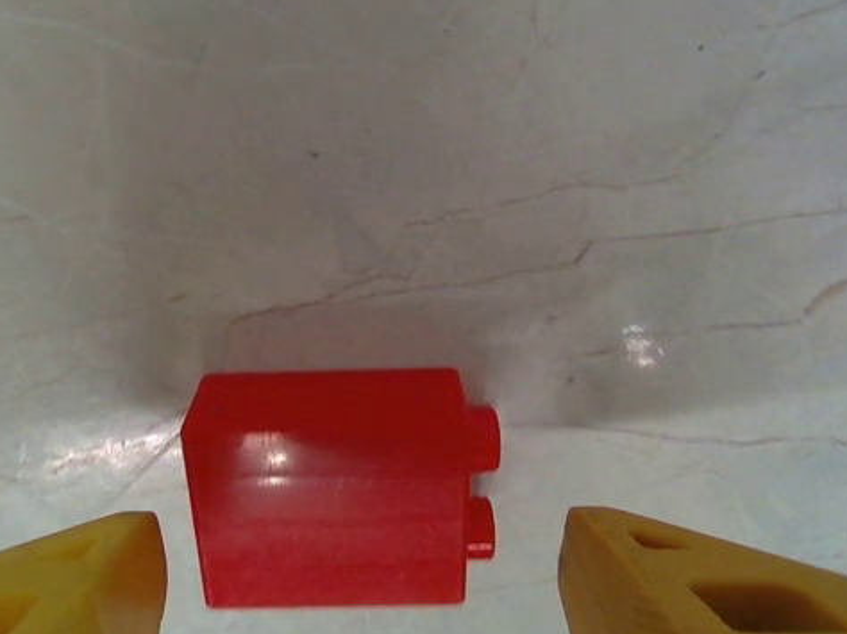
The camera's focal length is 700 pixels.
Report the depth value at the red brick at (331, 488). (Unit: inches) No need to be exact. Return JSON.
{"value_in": 4}
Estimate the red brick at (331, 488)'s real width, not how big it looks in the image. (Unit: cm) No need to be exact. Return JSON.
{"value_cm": 4}
